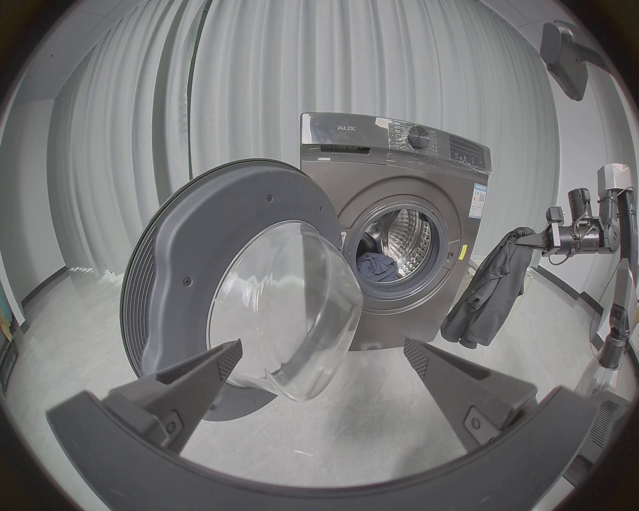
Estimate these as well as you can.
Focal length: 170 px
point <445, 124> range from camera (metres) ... 0.761
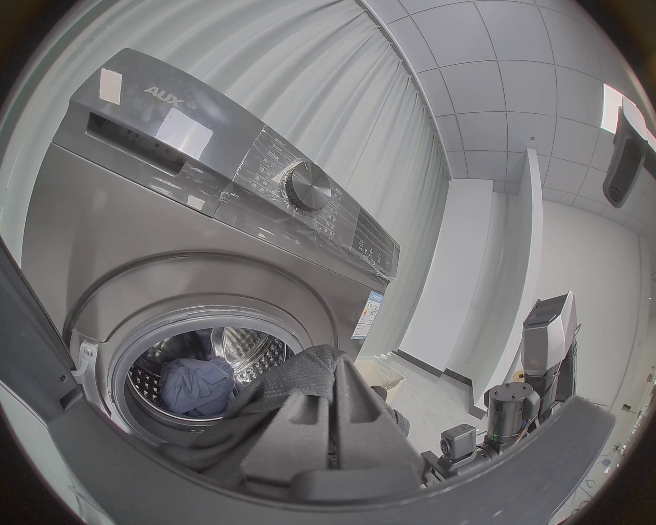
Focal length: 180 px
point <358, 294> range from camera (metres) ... 0.334
